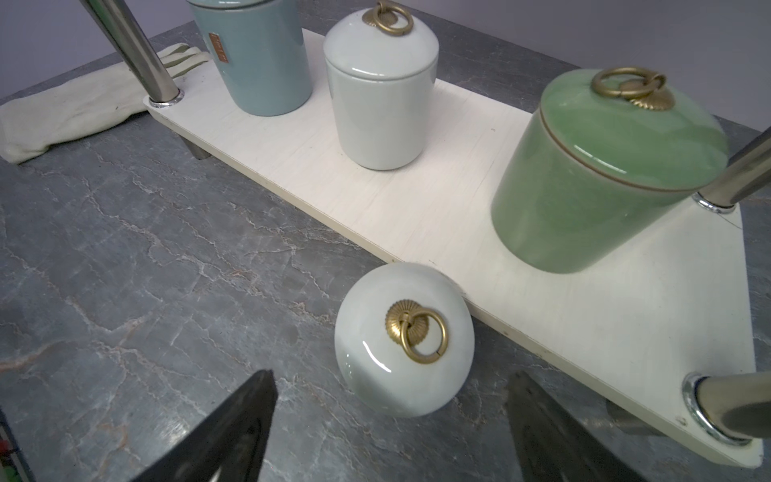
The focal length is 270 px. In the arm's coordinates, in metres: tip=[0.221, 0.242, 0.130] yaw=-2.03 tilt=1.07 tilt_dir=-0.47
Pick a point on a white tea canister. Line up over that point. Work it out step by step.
White tea canister: at (402, 327)
Going straight down, the gripper lands at: (388, 399)
Gap right in the picture ~ 0.007 m
Gap up in the picture ~ 0.027 m
Picture right, in the arm's axes = (cos(yaw), sin(yaw)) = (cos(-2.03), sin(-2.03)) = (-0.443, -0.896)
Picture up, in the arm's axes = (-sin(yaw), cos(yaw)) = (0.896, -0.443)
Move = gap right * picture right + gap up * picture up = 0.007 * (-0.443, -0.896) + 0.027 * (0.896, -0.443) = (0.021, -0.018) m
Goal = tip + move = (0.221, 0.242) + (0.021, -0.018) = (0.242, 0.224) m
Length of the move = sqrt(0.021**2 + (-0.018)**2) = 0.028 m
Lined up to begin with (within 0.02 m)? 0.028 >= 0.02, so no
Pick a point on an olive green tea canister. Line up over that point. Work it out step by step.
Olive green tea canister: at (619, 148)
Going straight down, the gripper lands at: (388, 399)
Gap right in the picture ~ 0.097 m
Gap up in the picture ~ 0.080 m
Picture right, in the arm's axes = (cos(yaw), sin(yaw)) = (cos(-2.03), sin(-2.03)) = (-0.443, -0.896)
Picture up, in the arm's axes = (-sin(yaw), cos(yaw)) = (0.896, -0.443)
Move = gap right * picture right + gap up * picture up = 0.097 * (-0.443, -0.896) + 0.080 * (0.896, -0.443) = (0.029, -0.122) m
Goal = tip + move = (0.221, 0.242) + (0.029, -0.122) = (0.250, 0.120) m
Length of the move = sqrt(0.029**2 + (-0.122)**2) = 0.125 m
Lined up to begin with (within 0.02 m)? 0.125 >= 0.02, so no
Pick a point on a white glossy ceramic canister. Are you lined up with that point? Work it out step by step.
White glossy ceramic canister: at (381, 66)
Going straight down, the gripper lands at: (388, 399)
Gap right in the picture ~ -0.005 m
Gap up in the picture ~ 0.153 m
Picture right, in the arm's axes = (cos(yaw), sin(yaw)) = (cos(-2.03), sin(-2.03)) = (-0.443, -0.896)
Picture up, in the arm's axes = (-sin(yaw), cos(yaw)) = (0.896, -0.443)
Move = gap right * picture right + gap up * picture up = -0.005 * (-0.443, -0.896) + 0.153 * (0.896, -0.443) = (0.139, -0.063) m
Goal = tip + move = (0.221, 0.242) + (0.139, -0.063) = (0.360, 0.179) m
Length of the move = sqrt(0.139**2 + (-0.063)**2) = 0.153 m
Lined up (within 0.02 m)? 0.153 >= 0.02, so no
